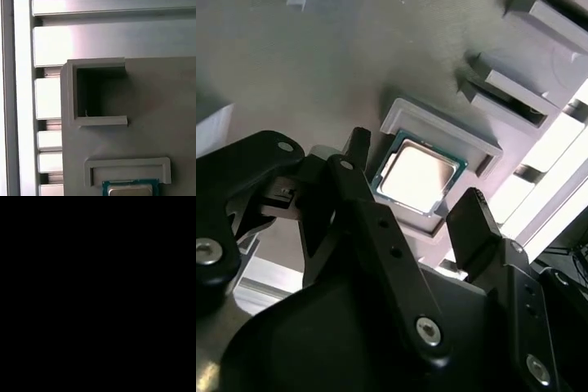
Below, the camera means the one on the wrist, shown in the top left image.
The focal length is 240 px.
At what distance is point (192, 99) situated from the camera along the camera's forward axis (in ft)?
0.55

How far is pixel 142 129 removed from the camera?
171mm

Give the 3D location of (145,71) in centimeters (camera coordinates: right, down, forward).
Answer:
(3.5, -2.0, 17.5)

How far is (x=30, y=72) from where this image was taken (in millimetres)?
191

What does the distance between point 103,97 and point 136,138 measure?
0.04 meters

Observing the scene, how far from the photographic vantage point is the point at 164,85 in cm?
17.2

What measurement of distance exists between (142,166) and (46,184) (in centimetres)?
7.4

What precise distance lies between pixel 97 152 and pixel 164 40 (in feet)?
0.32

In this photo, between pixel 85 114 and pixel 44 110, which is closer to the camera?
pixel 85 114

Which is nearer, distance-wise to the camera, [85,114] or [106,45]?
[85,114]

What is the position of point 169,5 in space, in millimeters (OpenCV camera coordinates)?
(55, -71, 184)

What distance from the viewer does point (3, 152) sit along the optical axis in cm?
18.8

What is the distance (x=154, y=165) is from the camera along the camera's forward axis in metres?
0.16

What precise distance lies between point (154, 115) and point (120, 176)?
0.05m

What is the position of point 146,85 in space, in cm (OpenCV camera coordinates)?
(3.6, -0.9, 17.4)

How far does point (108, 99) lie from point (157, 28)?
6.6 centimetres

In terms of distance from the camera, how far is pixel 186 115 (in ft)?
0.55

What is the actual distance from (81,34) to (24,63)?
0.05 metres

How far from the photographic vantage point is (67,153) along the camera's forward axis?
0.576 ft

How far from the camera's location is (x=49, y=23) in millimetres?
196

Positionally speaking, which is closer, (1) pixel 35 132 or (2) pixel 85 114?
(2) pixel 85 114
